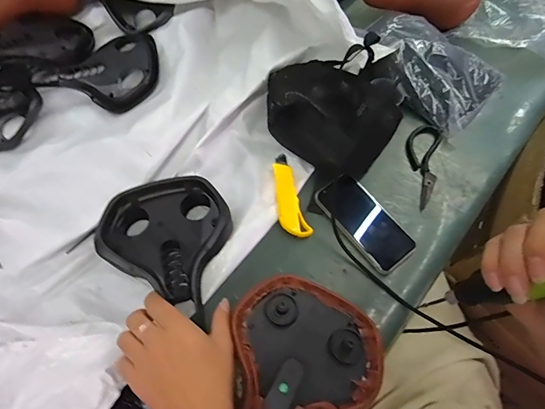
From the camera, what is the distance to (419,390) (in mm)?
521

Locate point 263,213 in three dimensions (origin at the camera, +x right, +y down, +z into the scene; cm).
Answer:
(-1.4, 1.4, 55.9)

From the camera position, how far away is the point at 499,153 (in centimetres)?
64.4

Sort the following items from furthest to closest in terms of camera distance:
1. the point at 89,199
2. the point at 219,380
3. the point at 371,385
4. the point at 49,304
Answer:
1. the point at 89,199
2. the point at 49,304
3. the point at 371,385
4. the point at 219,380

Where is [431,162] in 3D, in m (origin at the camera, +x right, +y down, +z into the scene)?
(0.275, -0.072, 0.625)

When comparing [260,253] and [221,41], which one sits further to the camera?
[221,41]

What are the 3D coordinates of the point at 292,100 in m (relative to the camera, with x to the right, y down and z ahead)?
(0.032, -0.163, 0.563)

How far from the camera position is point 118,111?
610 mm

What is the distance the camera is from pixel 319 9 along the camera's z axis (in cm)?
59.1

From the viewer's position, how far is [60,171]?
0.558 meters

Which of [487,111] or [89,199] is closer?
[89,199]

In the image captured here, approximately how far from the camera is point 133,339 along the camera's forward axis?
15.41 inches

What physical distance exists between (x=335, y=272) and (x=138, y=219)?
0.316 meters

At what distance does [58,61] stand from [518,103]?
0.846 meters

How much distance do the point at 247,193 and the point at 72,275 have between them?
0.912 feet

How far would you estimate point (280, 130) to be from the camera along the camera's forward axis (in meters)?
0.595

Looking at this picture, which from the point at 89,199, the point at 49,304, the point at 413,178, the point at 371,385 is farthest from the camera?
the point at 413,178

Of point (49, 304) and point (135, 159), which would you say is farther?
point (135, 159)

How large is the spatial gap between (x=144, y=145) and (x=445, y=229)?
19.28 inches

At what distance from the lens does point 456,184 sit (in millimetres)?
608

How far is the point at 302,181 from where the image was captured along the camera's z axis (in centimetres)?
59.2

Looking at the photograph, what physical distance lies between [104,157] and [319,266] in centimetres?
37.3

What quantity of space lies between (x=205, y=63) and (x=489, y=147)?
0.529m
